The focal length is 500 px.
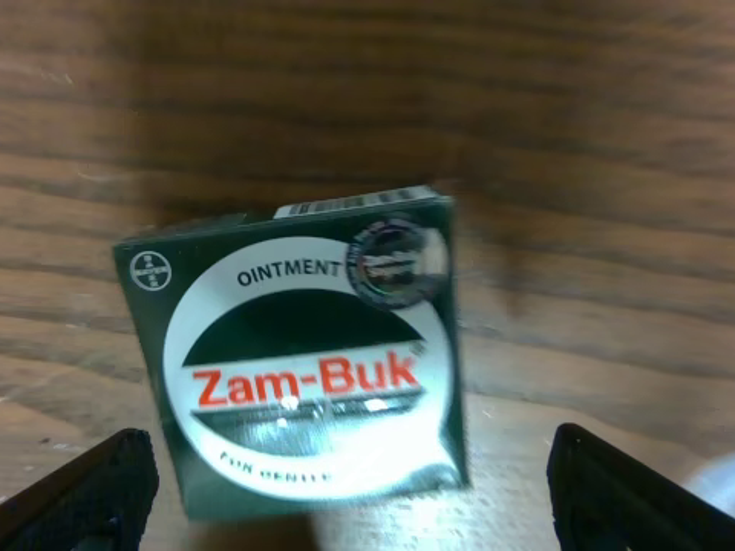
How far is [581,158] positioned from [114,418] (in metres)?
0.132

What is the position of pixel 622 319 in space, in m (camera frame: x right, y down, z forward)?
(0.061, 0.010, 0.122)

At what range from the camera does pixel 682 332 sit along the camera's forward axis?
0.406ft

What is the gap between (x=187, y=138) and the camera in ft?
0.353

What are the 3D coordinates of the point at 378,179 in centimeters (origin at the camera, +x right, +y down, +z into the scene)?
(0.2, -2.1, 11.1)

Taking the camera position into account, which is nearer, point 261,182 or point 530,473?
point 261,182

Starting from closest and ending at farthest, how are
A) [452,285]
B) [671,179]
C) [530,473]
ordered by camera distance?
[452,285] → [671,179] → [530,473]

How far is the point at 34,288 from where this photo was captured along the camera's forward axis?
117 millimetres

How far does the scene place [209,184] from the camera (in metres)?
0.111

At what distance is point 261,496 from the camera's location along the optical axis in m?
0.100

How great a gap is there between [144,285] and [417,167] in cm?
6.2

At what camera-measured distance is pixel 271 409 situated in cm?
9.5

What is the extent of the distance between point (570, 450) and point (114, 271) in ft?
0.346

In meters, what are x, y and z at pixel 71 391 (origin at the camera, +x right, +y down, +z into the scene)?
(-0.078, 0.030, 0.126)

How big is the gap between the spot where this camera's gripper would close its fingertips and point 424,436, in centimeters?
1.8

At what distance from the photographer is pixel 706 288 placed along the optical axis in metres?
0.121

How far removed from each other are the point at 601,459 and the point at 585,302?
0.049 m

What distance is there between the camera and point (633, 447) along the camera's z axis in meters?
0.133

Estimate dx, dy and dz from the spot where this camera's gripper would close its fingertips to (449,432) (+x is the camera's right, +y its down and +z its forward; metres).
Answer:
(0.022, -0.004, 0.002)

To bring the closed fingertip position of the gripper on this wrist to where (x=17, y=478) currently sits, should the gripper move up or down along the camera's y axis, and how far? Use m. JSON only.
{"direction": "down", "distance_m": 0.023}

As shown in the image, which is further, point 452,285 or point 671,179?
point 671,179

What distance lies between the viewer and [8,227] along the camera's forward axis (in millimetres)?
113

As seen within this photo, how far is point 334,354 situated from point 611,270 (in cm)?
7.0

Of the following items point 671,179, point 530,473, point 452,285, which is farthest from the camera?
point 530,473

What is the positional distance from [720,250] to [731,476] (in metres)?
0.064

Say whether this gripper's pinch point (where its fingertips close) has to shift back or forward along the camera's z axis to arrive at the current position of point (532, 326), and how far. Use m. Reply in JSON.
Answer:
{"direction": "forward", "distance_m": 0.028}
